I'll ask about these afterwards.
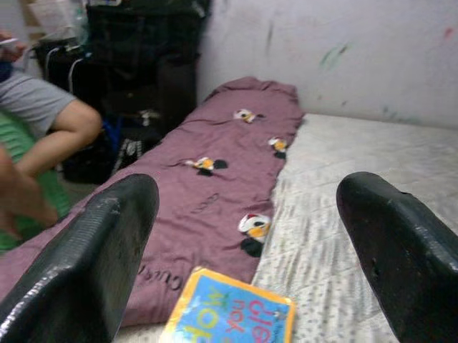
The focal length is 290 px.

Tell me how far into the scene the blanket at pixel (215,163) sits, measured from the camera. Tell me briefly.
Close to 36.5 inches.

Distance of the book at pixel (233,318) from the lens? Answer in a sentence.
That's 18.2 inches.

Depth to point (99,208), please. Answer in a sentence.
Point (99,208) sits about 2.7 inches away.

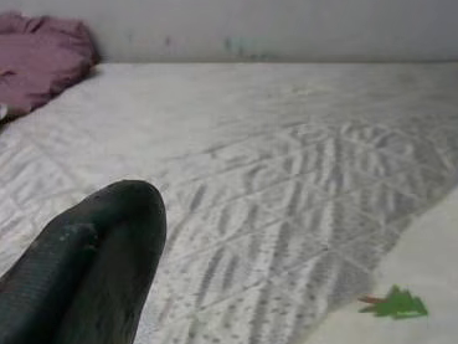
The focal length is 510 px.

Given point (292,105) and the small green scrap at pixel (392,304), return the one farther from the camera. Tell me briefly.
point (292,105)

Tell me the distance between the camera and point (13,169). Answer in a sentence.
I'd say 37.3 inches.

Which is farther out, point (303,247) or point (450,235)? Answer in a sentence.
Point (303,247) lies farther out.

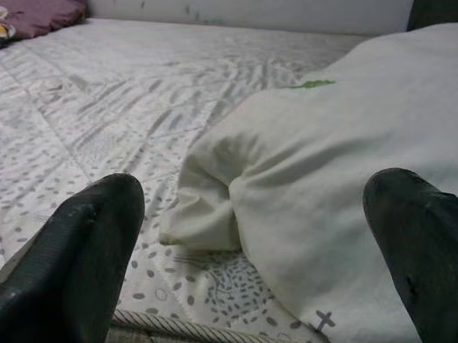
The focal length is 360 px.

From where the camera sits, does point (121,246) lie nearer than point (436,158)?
Yes.

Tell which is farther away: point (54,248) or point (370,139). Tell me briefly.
Point (370,139).

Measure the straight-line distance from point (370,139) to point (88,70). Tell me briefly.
Roughly 28.2 inches.

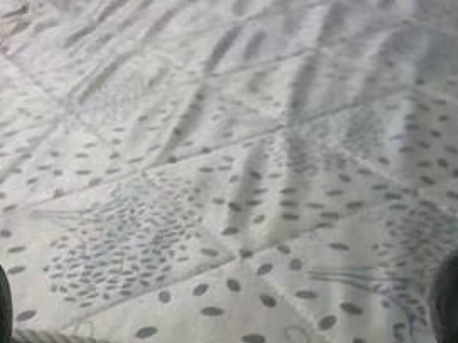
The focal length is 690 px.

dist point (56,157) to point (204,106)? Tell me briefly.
Around 4.1 inches, point to point.

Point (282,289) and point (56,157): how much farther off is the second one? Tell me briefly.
4.7 inches behind.

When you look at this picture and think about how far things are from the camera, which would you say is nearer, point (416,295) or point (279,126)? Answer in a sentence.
Point (416,295) is in front.

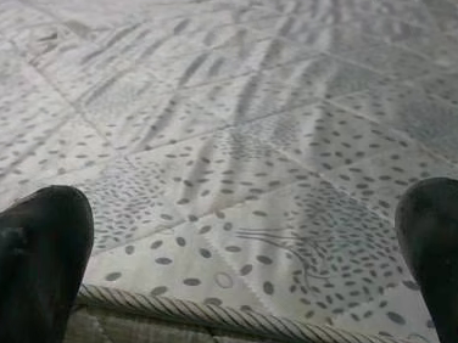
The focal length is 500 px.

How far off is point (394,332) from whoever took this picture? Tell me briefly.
About 8.8 inches from the camera.

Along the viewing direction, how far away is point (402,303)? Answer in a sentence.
The depth is 9.4 inches.

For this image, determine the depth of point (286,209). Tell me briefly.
12.0 inches, roughly.

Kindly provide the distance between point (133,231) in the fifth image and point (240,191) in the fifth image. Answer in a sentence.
The distance is about 3.0 inches.

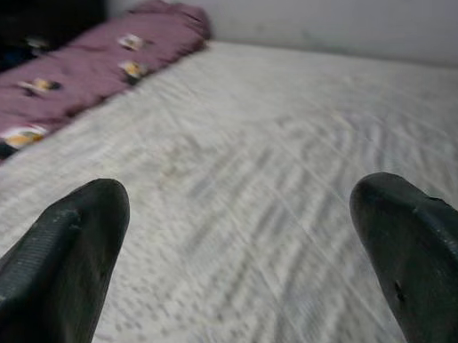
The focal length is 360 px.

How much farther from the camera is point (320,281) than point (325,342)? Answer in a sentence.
Point (320,281) sits 2.7 inches further back.

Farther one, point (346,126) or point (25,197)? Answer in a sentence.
I'd go with point (346,126).

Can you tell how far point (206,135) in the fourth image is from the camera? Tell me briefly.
Somewhere near 16.3 inches.

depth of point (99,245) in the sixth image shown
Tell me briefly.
Approximately 3.1 inches.

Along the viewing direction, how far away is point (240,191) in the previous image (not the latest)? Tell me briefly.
Approximately 12.8 inches.

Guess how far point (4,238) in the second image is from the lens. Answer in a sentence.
That's 29.3 inches.

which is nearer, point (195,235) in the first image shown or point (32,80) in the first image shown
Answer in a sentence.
Point (195,235) in the first image shown is closer to the camera.

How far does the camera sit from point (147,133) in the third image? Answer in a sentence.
The camera is 20.8 inches from point (147,133) in the third image.

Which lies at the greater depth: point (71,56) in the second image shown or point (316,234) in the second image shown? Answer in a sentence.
Point (71,56) in the second image shown is further.

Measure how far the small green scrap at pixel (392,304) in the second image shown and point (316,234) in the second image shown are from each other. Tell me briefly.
Straight line: 12.6 inches.

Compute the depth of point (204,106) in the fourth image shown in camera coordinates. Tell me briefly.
Depth: 17.8 inches.

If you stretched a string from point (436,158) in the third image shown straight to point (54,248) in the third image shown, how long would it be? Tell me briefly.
Approximately 8.7 inches.

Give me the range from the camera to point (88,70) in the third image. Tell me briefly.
Close to 31.4 inches.

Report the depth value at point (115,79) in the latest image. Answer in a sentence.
It's roughly 42.6 inches from the lens.

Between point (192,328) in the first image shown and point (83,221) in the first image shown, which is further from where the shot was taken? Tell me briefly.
Point (192,328) in the first image shown, by depth.

